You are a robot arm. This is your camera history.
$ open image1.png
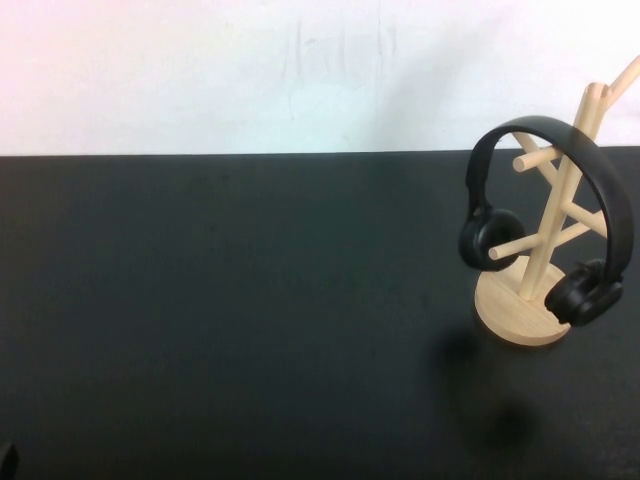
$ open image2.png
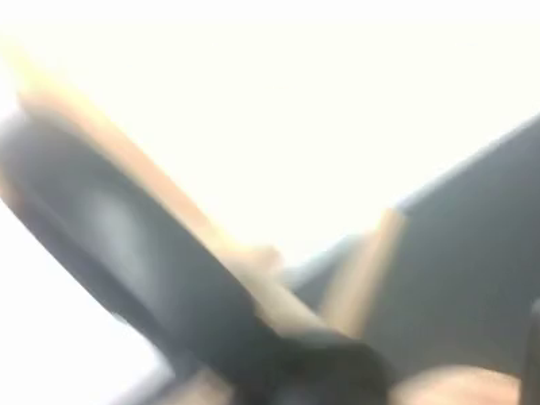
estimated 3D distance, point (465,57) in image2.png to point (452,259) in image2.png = 18.3 centimeters
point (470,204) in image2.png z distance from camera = 64.3 centimeters
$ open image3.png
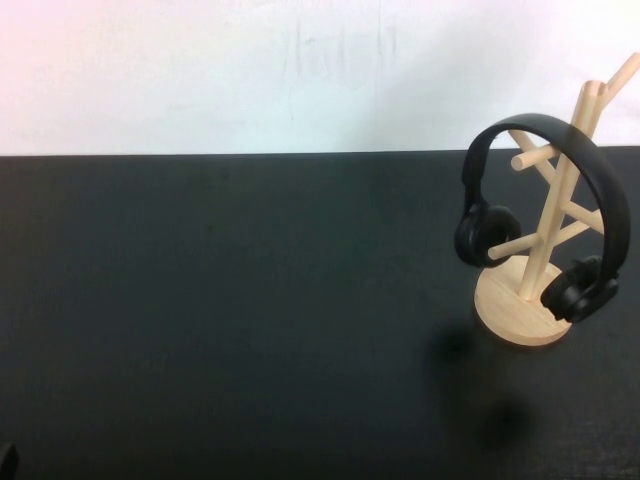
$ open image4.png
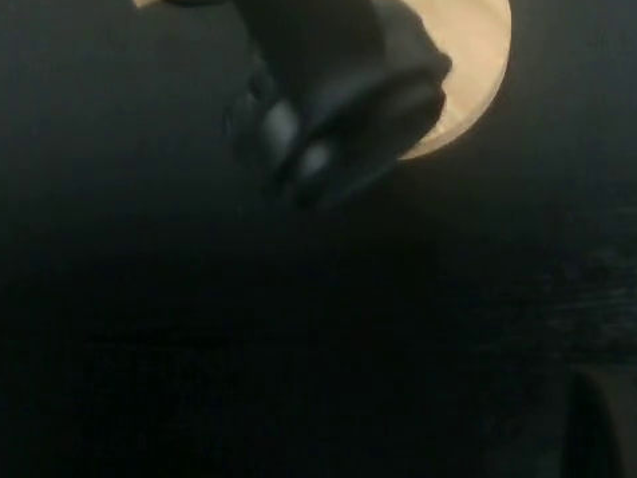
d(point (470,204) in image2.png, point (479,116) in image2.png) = 10.2 centimeters
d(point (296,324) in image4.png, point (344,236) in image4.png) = 5.1 centimeters
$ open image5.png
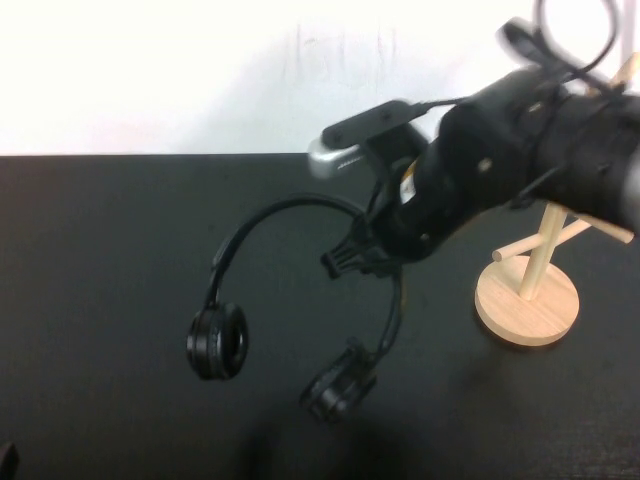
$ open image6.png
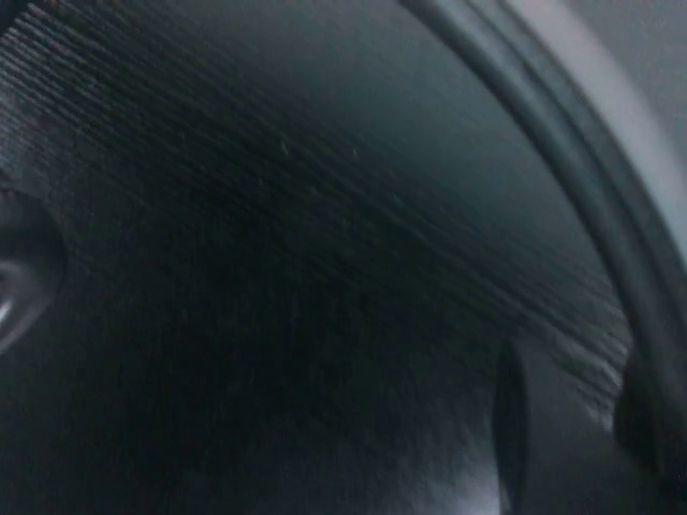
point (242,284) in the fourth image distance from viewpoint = 41.1 centimeters
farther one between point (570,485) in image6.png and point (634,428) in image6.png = point (634,428) in image6.png
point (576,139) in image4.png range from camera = 39.4 centimeters
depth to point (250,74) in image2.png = 65.3 centimeters
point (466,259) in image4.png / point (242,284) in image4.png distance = 11.3 centimeters
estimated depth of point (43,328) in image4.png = 42.9 centimeters
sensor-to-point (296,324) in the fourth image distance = 40.1 centimeters
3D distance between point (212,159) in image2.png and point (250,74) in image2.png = 7.8 centimeters
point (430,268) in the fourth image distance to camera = 39.4 centimeters
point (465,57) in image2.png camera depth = 68.2 centimeters
